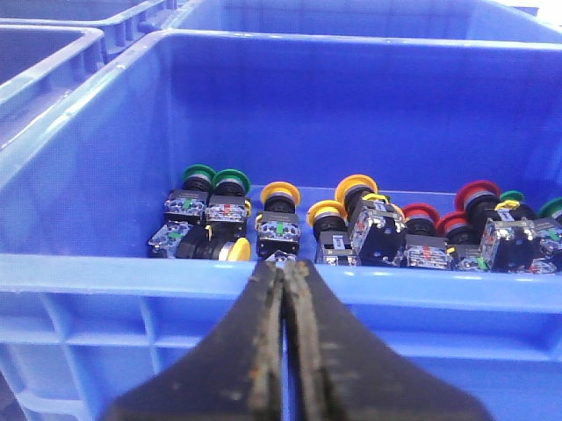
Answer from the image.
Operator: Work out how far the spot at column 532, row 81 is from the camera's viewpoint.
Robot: 40.1 cm
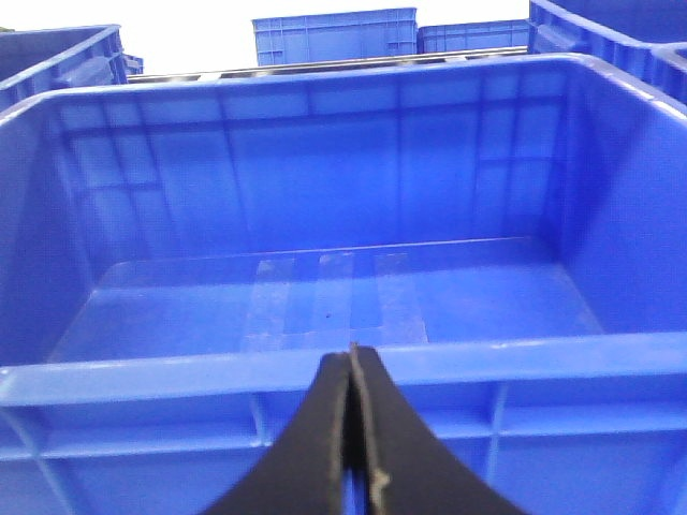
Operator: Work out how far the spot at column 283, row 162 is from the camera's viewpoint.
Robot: 42.1 cm
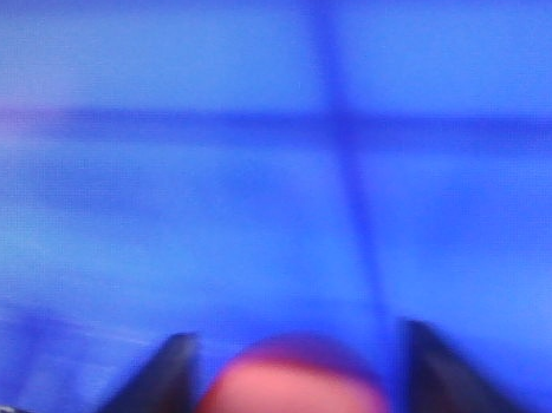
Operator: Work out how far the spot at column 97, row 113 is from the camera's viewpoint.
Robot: 8.5 cm
